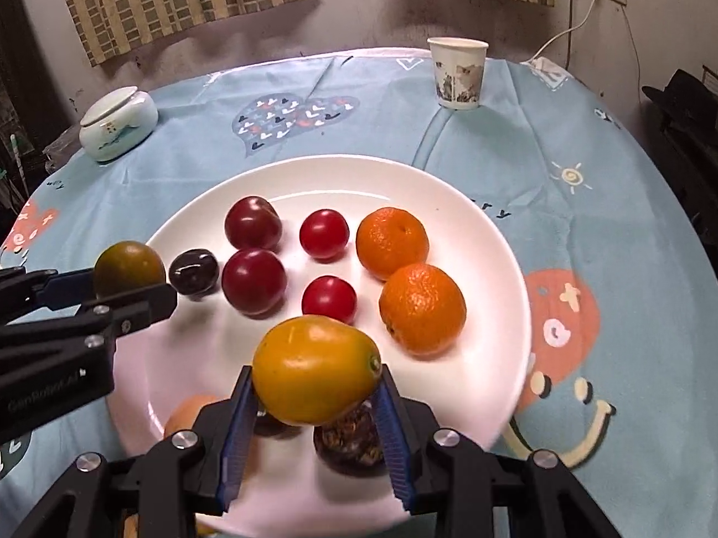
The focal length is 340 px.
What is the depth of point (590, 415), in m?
0.133
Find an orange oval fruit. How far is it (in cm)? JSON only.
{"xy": [421, 305], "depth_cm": 15.2}
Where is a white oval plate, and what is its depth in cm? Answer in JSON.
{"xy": [197, 352], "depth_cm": 20.5}
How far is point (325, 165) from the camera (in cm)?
25.3
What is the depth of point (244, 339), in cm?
20.5
